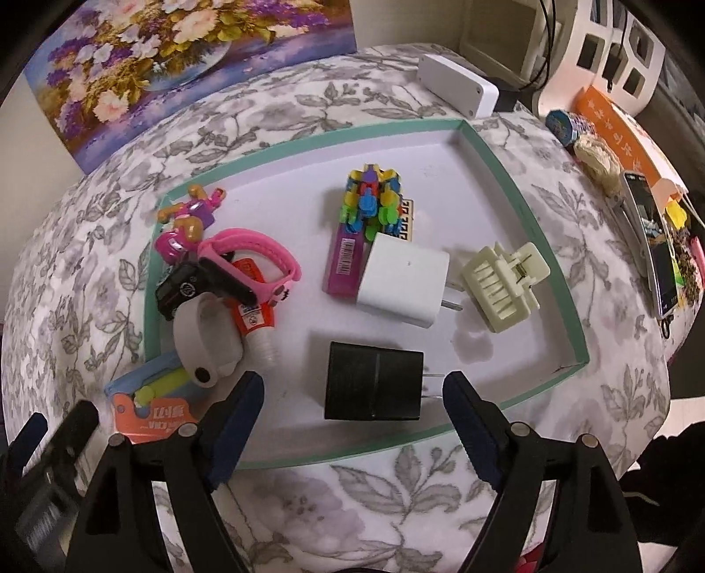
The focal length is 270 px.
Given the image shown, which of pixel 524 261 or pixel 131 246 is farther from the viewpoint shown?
pixel 131 246

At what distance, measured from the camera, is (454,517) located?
12.8 cm

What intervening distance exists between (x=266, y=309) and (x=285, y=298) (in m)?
0.02

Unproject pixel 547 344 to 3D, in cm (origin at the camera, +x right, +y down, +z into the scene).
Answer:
(14.1, 3.0, 15.6)

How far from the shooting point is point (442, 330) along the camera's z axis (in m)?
0.17

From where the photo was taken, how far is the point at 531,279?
0.418 feet

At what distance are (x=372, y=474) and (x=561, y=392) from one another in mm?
146

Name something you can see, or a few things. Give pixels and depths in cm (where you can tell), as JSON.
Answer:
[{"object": "pink doll toy", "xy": [183, 227], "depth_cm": 17.2}, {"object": "flat black plug block", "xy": [372, 381], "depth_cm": 13.5}, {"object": "grey leaf-print cloth", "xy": [309, 507], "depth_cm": 13.9}, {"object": "white plug cube", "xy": [403, 282], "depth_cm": 13.4}, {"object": "white ring strap", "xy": [207, 340]}, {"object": "pink watch band", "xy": [251, 256]}]

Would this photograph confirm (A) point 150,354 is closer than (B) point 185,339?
No

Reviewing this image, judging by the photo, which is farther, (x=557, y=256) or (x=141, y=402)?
(x=557, y=256)

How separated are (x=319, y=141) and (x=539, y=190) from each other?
0.21 metres

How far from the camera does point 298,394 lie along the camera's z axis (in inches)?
6.41

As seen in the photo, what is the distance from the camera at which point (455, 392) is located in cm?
9.8

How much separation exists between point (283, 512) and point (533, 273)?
0.22 m

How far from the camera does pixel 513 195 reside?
0.17 m

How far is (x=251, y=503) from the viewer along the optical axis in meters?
0.14

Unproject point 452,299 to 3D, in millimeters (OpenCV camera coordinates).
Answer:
(68, -3, 173)

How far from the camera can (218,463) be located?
0.06m
